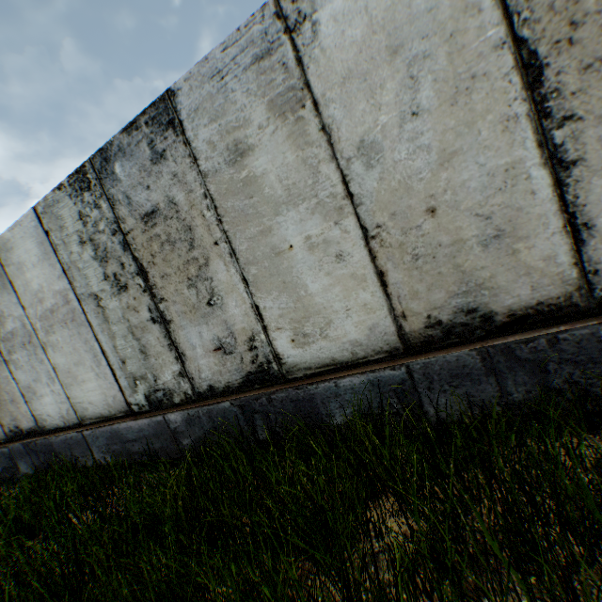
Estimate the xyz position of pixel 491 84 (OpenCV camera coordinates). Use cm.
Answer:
(121, -138, 192)

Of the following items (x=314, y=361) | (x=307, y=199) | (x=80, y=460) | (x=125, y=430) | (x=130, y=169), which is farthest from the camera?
(x=80, y=460)

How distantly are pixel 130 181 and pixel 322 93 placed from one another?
214 cm

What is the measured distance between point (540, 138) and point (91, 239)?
4.31 metres

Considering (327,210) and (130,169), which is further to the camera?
(130,169)

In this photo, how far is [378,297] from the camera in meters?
2.50

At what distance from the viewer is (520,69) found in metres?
1.85

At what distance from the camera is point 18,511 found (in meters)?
3.85

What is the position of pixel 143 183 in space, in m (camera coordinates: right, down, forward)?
(-1.61, -1.20, 3.08)

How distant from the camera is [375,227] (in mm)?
2373

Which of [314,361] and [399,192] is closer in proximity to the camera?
[399,192]

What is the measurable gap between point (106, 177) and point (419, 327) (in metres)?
3.52

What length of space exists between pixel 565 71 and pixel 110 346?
4947mm

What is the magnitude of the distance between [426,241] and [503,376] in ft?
3.85

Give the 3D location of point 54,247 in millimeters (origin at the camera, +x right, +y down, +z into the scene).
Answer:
(-3139, -676, 3826)

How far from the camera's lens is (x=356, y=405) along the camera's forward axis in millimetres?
2771

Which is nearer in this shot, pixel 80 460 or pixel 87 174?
pixel 87 174

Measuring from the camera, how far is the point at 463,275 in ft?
7.33

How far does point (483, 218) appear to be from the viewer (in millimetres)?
2104

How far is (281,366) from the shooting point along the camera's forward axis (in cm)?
301

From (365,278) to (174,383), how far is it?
2.62m

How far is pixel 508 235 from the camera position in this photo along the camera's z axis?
2076mm

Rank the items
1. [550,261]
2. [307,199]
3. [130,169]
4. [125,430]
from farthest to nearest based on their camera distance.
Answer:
[125,430], [130,169], [307,199], [550,261]
